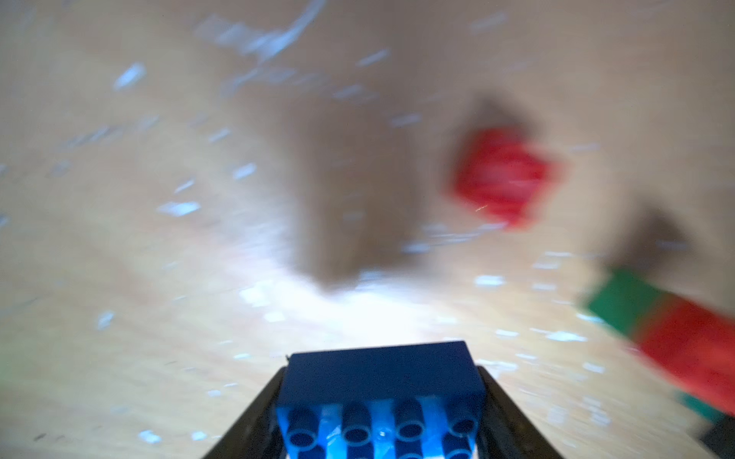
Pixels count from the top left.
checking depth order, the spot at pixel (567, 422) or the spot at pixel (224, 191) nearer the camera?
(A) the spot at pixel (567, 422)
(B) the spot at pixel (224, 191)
(B) the spot at pixel (224, 191)
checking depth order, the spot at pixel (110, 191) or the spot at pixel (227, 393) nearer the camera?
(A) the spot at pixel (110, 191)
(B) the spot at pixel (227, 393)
(A) the spot at pixel (110, 191)
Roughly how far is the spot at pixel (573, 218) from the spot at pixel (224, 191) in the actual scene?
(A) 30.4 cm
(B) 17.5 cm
(B) 17.5 cm
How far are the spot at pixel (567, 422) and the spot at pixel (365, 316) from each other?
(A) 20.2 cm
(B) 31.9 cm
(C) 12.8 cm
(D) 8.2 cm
(A) 20.2 cm
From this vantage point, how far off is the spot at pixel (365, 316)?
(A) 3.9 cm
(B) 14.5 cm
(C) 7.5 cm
(B) 14.5 cm
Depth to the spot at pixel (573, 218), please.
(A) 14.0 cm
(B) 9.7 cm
(A) 14.0 cm
